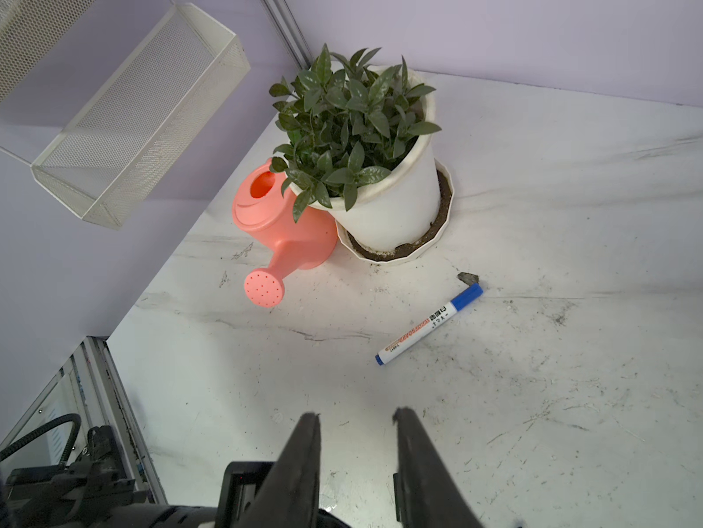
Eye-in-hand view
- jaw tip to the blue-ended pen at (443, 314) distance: 24.5 centimeters
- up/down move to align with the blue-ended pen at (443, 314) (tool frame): down by 10.6 centimeters
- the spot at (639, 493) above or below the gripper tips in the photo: below
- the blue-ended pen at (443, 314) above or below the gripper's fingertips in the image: above
